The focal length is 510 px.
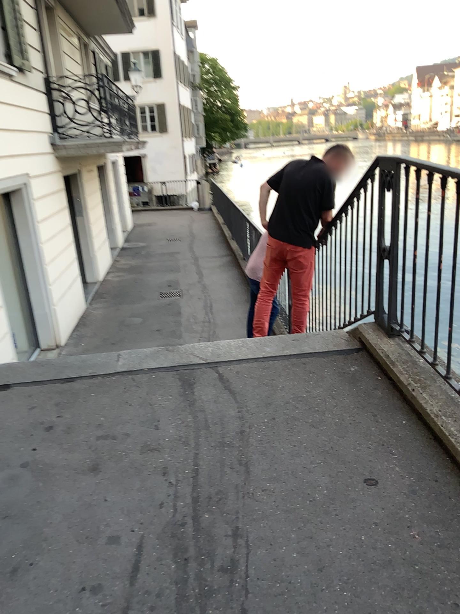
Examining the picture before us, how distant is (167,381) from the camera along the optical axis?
2910mm

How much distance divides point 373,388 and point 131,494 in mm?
1358

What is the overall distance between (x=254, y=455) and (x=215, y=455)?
6.7 inches

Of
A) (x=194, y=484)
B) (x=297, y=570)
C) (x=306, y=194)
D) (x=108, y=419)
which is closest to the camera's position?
(x=297, y=570)

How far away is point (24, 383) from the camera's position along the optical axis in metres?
3.01

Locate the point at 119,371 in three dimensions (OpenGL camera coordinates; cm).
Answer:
(-67, -40, -305)

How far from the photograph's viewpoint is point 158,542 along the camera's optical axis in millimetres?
1815

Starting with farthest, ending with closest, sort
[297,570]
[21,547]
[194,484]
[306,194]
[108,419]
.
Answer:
[306,194] > [108,419] > [194,484] > [21,547] > [297,570]

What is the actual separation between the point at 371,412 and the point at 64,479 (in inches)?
57.1

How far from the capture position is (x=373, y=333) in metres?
3.03

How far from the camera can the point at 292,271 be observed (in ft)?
13.5

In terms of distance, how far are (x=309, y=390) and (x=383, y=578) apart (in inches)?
45.5

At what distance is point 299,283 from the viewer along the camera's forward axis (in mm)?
4125

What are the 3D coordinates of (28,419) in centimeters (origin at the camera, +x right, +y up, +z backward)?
(-104, -59, -262)

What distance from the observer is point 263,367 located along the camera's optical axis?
300cm

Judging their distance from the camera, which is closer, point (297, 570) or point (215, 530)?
point (297, 570)

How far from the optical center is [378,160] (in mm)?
2711

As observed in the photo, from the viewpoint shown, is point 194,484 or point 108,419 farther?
point 108,419

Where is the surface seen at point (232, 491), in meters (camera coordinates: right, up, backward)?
(0.01, -0.74, -2.03)

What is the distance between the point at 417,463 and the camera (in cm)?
214

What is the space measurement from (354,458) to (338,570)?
588mm

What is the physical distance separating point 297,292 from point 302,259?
0.28 metres

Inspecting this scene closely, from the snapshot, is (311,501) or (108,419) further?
(108,419)
